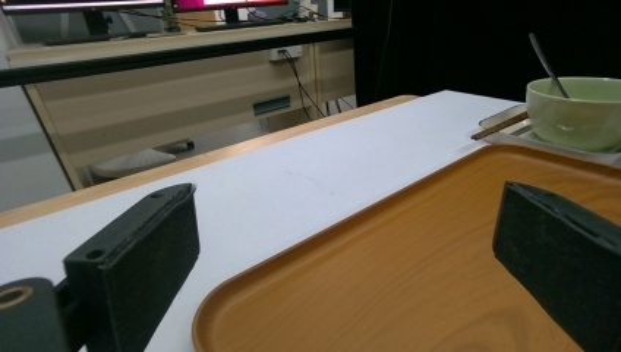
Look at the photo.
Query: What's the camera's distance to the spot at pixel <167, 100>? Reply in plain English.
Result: The spot at pixel <167, 100> is at a depth of 127.5 centimetres.
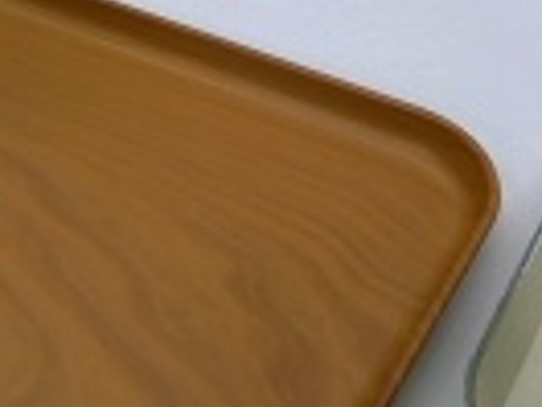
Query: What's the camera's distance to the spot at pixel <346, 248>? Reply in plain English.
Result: The spot at pixel <346, 248> is at a depth of 23.9 centimetres.
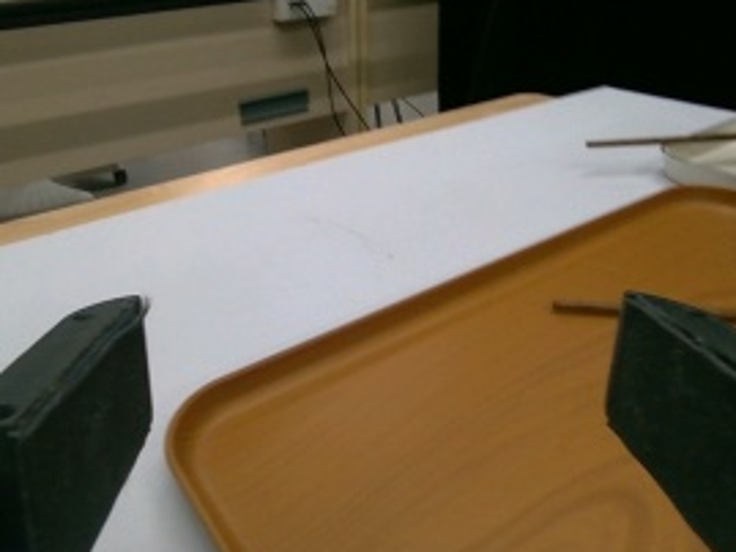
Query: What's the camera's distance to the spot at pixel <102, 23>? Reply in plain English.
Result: The spot at pixel <102, 23> is at a depth of 121.3 centimetres.
